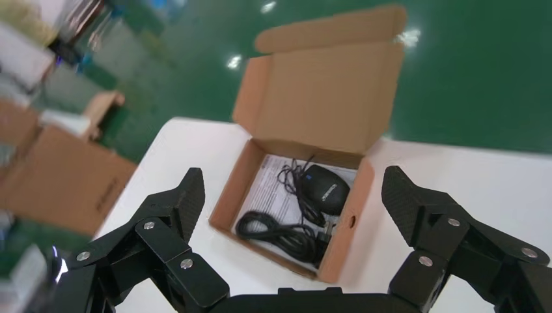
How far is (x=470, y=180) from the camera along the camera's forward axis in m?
0.36

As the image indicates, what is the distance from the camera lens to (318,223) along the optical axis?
0.43 metres

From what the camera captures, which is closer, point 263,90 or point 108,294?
point 108,294

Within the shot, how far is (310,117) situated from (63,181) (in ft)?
4.50

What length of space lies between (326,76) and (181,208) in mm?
394

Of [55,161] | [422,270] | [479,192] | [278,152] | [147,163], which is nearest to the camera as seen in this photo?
[422,270]

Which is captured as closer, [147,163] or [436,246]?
[436,246]

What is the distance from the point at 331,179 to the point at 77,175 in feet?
4.61

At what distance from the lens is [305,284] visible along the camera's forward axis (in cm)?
41.4

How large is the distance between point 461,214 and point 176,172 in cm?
66.1

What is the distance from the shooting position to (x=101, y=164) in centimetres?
144.5

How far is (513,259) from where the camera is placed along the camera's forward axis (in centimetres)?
8.4

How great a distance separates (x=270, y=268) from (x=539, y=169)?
38.0cm

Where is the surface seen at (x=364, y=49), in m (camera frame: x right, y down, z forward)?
(0.130, -0.164, 0.424)

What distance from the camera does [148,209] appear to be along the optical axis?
0.11 metres

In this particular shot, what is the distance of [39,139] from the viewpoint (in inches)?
48.49

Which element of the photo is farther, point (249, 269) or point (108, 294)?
point (249, 269)

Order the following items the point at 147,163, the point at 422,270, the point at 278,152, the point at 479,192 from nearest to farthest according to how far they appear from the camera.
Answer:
1. the point at 422,270
2. the point at 479,192
3. the point at 278,152
4. the point at 147,163

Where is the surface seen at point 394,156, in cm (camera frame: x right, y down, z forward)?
(17.7, -0.5, 43.0)

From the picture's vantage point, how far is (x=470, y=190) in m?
0.36

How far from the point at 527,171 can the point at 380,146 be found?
0.592ft

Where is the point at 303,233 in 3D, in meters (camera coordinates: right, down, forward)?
(0.038, 0.110, 0.425)

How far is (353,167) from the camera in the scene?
450 millimetres
